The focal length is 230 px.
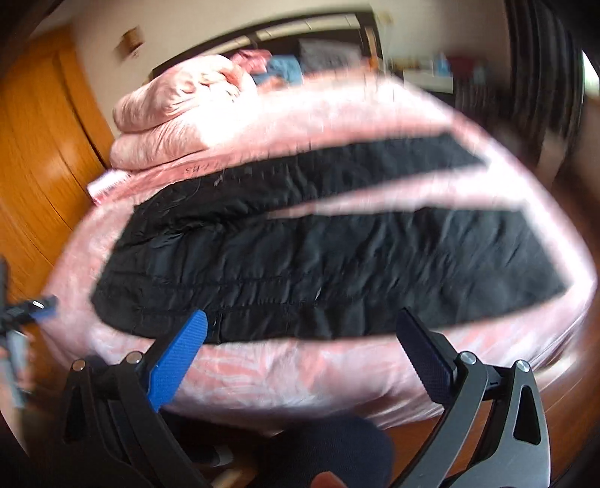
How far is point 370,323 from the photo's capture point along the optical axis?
0.23 metres

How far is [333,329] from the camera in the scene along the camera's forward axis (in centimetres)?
23.7

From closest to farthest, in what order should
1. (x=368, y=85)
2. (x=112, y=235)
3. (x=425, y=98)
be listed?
(x=112, y=235) → (x=425, y=98) → (x=368, y=85)

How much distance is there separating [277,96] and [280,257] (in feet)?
3.50

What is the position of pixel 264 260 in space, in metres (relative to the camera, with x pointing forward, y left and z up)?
(0.329, 0.053, -0.021)

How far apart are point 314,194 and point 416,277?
0.738 ft

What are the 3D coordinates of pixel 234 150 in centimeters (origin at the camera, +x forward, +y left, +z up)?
(64.8, 20.4, 29.4)

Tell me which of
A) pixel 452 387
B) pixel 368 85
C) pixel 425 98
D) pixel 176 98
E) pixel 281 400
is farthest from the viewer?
pixel 368 85

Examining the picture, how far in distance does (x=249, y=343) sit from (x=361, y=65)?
1.71m

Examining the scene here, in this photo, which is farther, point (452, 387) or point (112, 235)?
point (112, 235)

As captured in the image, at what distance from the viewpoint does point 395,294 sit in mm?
247

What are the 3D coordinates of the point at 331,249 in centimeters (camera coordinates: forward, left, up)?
(31.6, -4.1, -0.5)

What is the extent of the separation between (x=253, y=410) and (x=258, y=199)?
33.1 cm

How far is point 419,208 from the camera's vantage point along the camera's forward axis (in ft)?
1.08

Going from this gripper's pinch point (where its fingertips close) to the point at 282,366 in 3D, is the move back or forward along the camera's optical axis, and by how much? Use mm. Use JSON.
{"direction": "forward", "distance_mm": 99}

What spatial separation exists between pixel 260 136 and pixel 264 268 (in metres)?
0.54

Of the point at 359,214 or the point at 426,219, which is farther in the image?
the point at 359,214

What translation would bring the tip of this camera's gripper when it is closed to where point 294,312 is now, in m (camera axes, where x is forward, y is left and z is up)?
(0.134, 0.008, -0.042)

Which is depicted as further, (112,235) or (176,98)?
(176,98)

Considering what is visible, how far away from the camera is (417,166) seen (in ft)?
1.31

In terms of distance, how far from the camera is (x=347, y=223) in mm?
339

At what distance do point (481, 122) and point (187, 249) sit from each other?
69.20 inches

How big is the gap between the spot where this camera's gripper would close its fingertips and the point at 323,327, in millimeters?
126

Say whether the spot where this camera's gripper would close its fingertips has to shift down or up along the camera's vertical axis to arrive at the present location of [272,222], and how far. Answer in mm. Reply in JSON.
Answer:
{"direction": "up", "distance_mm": 76}

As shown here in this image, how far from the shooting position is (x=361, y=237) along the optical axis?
1.044 ft

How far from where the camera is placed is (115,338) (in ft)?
0.93

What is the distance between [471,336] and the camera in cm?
19.2
